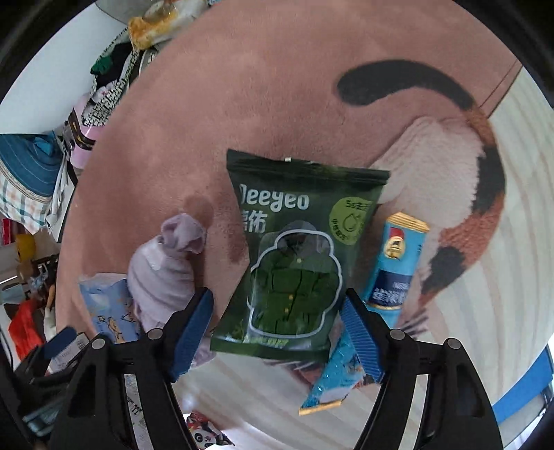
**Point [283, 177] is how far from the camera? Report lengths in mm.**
100 millimetres

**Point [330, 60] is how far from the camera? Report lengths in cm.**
10.6 centimetres

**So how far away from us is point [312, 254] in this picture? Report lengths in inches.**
4.1 inches

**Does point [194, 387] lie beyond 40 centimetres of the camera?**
no

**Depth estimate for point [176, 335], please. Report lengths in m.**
0.071 metres

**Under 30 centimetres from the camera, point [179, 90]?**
yes

